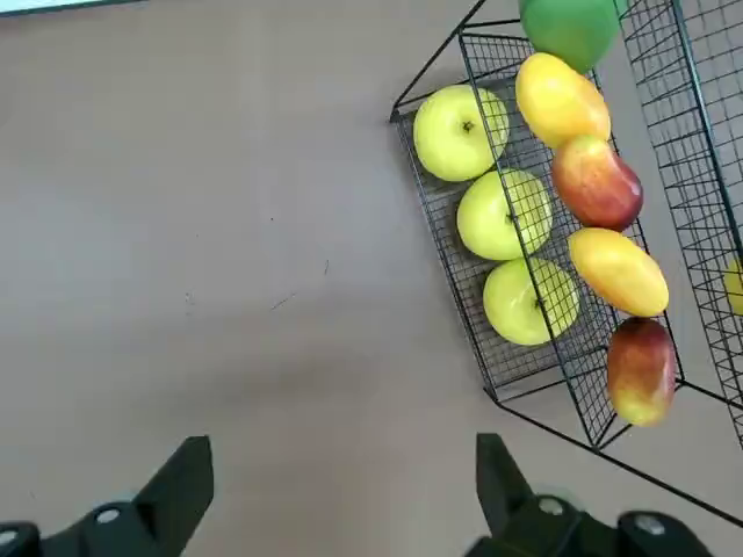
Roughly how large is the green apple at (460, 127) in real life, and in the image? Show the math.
True size ≈ 10.5 cm
Endpoints: (460, 85), (460, 180)
Size in the image = 180 − 85 = 95 px
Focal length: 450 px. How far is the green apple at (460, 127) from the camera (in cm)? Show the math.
Depth = focal length × true size ÷ size in the image = 450 × 10.5 ÷ 95 = 49.7 cm
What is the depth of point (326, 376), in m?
0.62
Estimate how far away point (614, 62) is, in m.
0.60
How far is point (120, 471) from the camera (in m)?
0.62
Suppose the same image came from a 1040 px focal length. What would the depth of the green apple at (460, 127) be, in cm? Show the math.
Depth = focal length × true size ÷ size in the image = 1040 × 10.5 ÷ 95 = 114.9 cm
